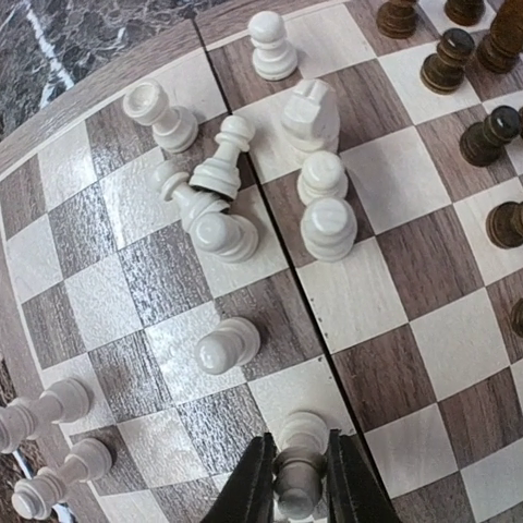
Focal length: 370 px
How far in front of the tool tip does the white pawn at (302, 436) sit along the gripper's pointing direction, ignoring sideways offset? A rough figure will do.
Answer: Around 11mm.
